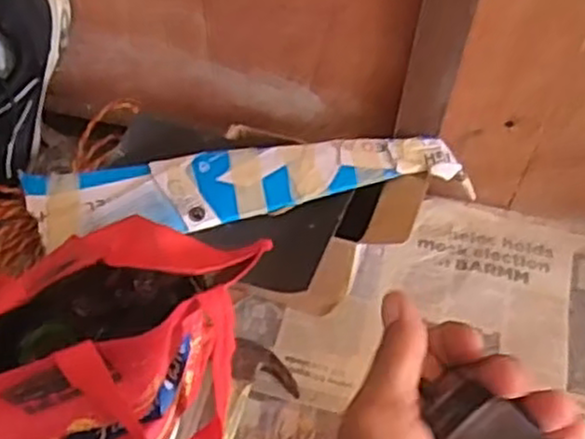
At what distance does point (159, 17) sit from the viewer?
0.659m

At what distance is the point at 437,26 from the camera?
0.575 meters

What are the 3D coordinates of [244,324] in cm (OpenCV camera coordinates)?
(-4.6, 10.0, 68.3)

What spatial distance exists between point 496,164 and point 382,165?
13.8cm

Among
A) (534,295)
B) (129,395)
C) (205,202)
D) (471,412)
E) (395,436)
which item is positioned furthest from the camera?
(534,295)

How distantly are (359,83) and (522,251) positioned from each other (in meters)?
0.237

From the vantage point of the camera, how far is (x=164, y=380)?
52.2 centimetres

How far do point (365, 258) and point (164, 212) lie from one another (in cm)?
21.8

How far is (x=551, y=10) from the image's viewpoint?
578 millimetres

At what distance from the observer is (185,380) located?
1.855 feet

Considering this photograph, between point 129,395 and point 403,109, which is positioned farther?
point 403,109

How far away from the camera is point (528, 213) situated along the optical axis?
0.768 meters

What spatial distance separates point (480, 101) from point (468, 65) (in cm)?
4.2

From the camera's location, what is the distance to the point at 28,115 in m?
0.650

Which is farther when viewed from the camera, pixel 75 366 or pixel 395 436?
pixel 75 366

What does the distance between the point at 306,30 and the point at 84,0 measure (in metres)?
0.207

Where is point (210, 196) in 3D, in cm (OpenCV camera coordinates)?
(-7.1, -2.0, 62.7)

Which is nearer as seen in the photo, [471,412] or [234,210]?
[471,412]

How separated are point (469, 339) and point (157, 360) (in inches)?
8.97

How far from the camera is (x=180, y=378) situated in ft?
1.765

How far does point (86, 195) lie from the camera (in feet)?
2.057

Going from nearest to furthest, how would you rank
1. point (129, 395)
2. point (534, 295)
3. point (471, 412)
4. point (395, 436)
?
point (395, 436)
point (471, 412)
point (129, 395)
point (534, 295)

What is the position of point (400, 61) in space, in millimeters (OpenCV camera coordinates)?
(93, -139, 642)
